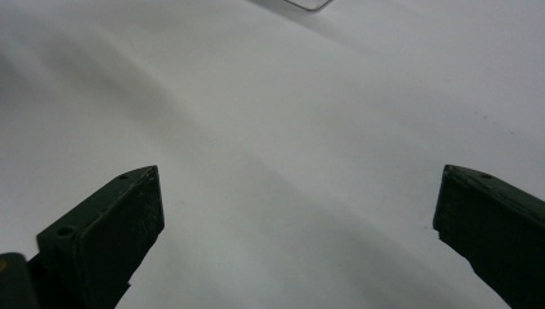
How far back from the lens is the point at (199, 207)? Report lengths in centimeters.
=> About 15.1 centimeters from the camera.
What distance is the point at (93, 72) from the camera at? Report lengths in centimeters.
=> I'd say 21.6 centimeters.
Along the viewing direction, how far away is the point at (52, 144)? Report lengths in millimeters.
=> Approximately 184 millimeters.
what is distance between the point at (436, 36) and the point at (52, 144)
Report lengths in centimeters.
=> Best guess: 27.4 centimeters.
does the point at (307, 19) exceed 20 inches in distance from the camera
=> no
